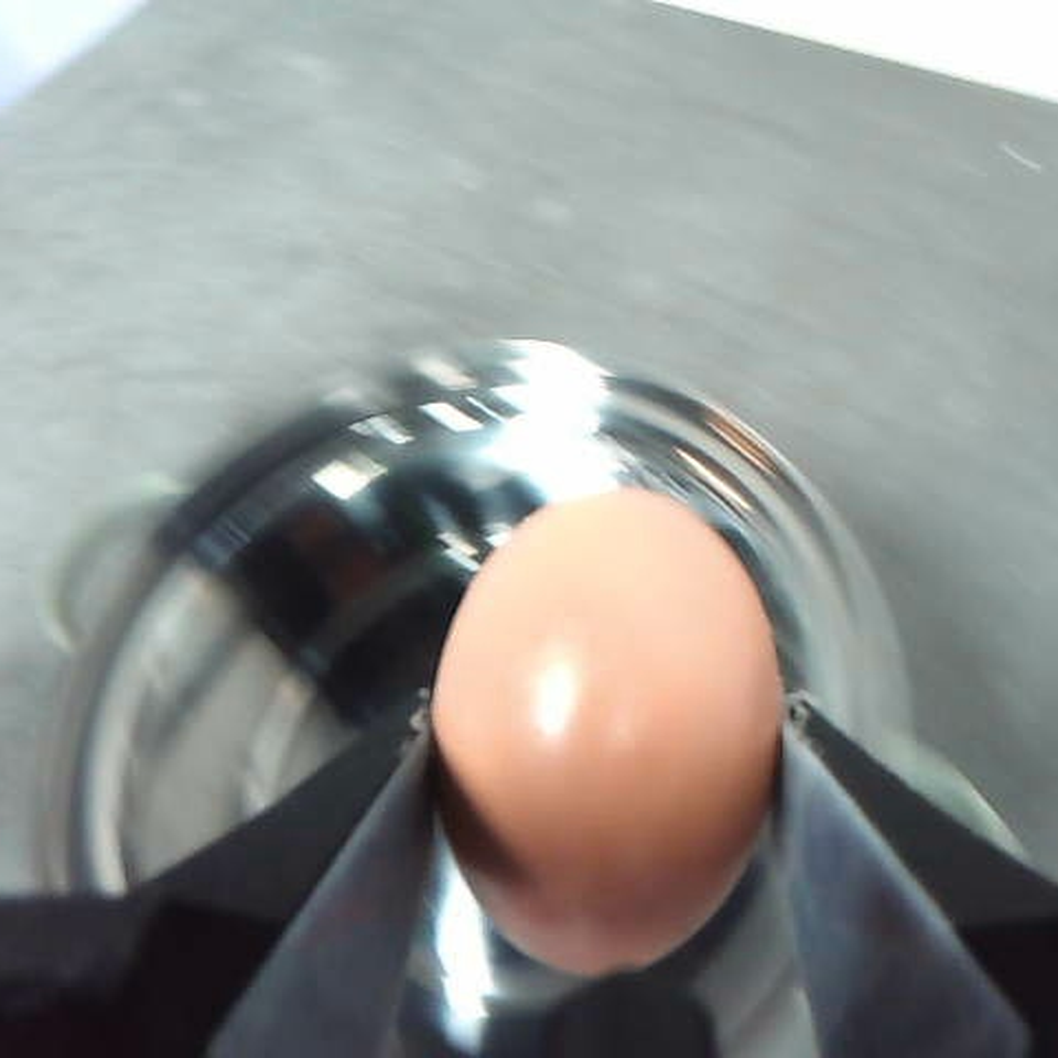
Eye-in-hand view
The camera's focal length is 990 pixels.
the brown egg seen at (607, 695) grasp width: 3.9 centimeters
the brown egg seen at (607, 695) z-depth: 10.3 centimeters
